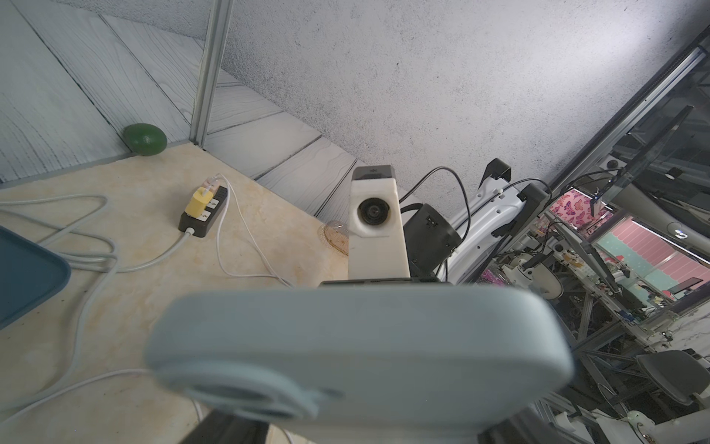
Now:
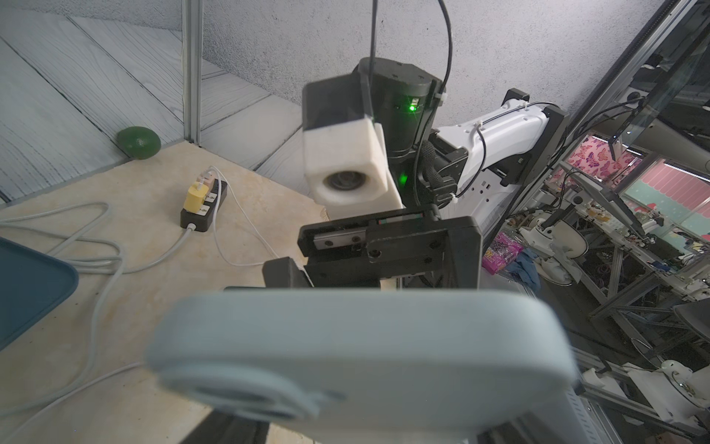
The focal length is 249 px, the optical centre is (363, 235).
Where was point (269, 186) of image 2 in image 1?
[269, 198]
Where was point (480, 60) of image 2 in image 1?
[481, 111]
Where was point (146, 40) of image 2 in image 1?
[170, 45]
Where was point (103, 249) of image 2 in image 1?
[97, 244]
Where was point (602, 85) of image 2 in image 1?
[586, 149]
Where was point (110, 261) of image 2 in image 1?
[102, 258]
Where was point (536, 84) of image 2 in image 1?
[529, 140]
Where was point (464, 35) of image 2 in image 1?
[470, 87]
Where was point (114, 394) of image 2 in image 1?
[93, 402]
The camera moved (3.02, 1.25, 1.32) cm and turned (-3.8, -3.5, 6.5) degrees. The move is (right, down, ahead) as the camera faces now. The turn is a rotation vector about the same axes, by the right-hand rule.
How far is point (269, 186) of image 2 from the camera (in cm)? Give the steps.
Same point in image 1: (269, 198)
Lens distortion: small
Corrected for the turn = (269, 198) rotated by (3.8, 3.5, -6.5) degrees = (281, 192)
Disparity in x = 281 − 269 = 12 px
Pixels from centre = 281 − 363 = -82 px
Depth = (focal length × move right − pixels from centre × move ahead) ÷ disparity = (249 × 3.02 − (-82) × 1.32) ÷ 12 = (751.98 − (-108.24)) ÷ 12 = 860.22 ÷ 12 = 71.7 cm
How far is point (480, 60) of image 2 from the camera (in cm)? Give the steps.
Same point in image 1: (481, 111)
Lens distortion: small, but non-square pixels can throw off triangulation
Depth ≈ 61.9 cm
